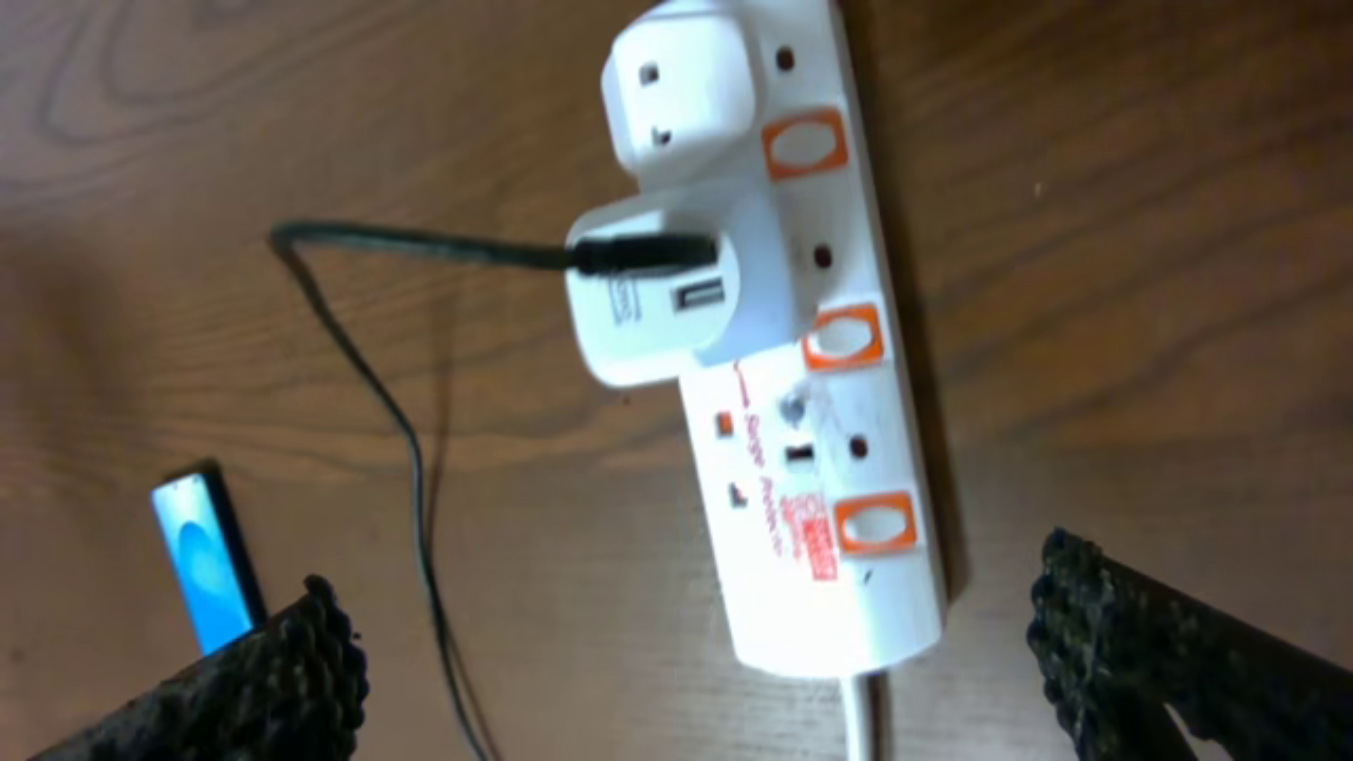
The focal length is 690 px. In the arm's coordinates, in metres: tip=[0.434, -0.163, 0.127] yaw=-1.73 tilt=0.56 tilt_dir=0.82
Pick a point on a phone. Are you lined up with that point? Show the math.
Phone: pixel (191, 499)
Spot straight below the gripper: (854, 458)
Offset right in the image: about -0.392 m
Offset up in the image: about -0.080 m
Image right, in the arm's axes = (cos(yaw), sin(yaw)) = (cos(-1.73), sin(-1.73)) = (-0.159, -0.987)
Image up, in the arm's axes = (-sin(yaw), cos(yaw)) = (0.987, -0.159)
Move = offset right * image right + offset up * image up = -0.392 * (-0.159, -0.987) + (-0.080) * (0.987, -0.159) = (-0.017, 0.400) m
New position = tip + move = (0.434, -0.163) + (-0.017, 0.400) = (0.417, 0.237) m
Length of the move = sqrt((-0.017)^2 + 0.400^2) = 0.400 m
Lined up (within 0.02 m)? 0.400 >= 0.02, so no
